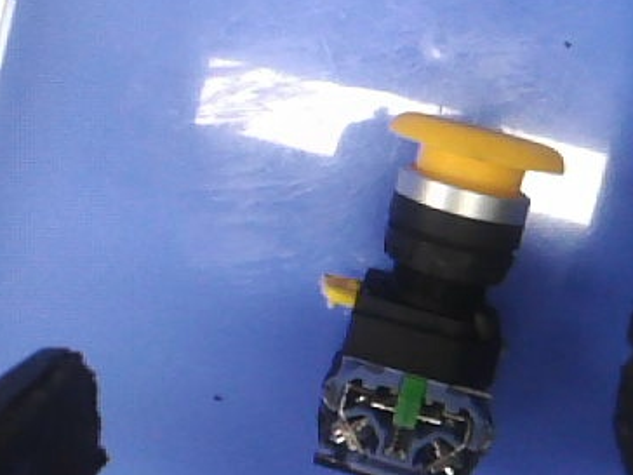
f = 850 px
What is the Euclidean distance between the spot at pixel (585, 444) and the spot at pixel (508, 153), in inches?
Roughly 3.1 inches in a straight line.

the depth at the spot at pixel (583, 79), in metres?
The camera is 0.193 metres from the spot at pixel (583, 79).

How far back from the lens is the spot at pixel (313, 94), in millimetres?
The depth is 202 millimetres.

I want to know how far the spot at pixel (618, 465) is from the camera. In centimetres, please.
It's about 20.2 centimetres away.

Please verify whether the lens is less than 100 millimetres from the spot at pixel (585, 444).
no

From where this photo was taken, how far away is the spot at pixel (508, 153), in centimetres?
About 16.6 centimetres.

